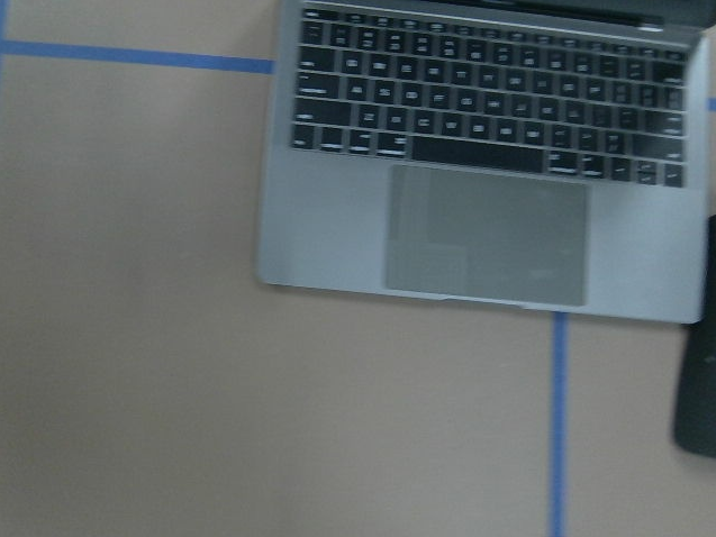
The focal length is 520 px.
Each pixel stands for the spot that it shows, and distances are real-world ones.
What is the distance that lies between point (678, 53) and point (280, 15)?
285 mm

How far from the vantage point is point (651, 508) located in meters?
0.35

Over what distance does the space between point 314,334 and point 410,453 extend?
0.10 metres

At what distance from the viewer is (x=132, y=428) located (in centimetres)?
34.4

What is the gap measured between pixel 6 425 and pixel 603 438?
39.9 cm

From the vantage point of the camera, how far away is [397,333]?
1.165 feet

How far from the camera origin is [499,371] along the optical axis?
0.36 metres

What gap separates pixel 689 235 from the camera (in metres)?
0.36

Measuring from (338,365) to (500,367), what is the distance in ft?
0.36

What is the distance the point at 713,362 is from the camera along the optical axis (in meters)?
0.35

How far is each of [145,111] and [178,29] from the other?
0.207ft

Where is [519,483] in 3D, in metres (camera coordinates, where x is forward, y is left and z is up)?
(0.350, -0.109, -0.145)

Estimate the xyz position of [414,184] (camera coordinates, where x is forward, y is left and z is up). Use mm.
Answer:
(357, -38, 57)

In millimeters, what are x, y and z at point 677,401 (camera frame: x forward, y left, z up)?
(358, -220, -92)

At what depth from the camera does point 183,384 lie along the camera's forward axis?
1.140ft

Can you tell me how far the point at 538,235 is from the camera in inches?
14.06

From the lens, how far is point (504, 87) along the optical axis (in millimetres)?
366

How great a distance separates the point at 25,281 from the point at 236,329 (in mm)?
146
